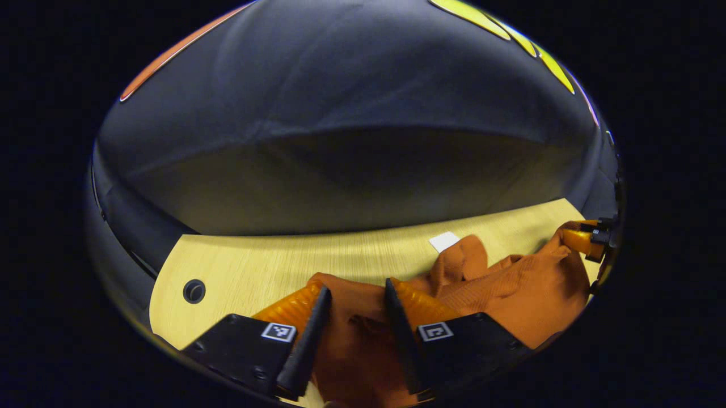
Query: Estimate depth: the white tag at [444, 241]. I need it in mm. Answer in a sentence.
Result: The white tag at [444, 241] lies at roughly 289 mm from the camera.
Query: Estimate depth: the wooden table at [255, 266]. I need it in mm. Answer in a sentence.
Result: The wooden table at [255, 266] lies at roughly 262 mm from the camera.
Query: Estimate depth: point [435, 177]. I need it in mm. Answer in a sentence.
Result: Point [435, 177] lies at roughly 218 mm from the camera.
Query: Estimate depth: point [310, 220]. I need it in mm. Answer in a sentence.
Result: Point [310, 220] lies at roughly 271 mm from the camera.
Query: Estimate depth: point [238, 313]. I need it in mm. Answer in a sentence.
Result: Point [238, 313] lies at roughly 184 mm from the camera.
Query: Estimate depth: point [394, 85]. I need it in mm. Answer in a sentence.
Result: Point [394, 85] lies at roughly 127 mm from the camera.
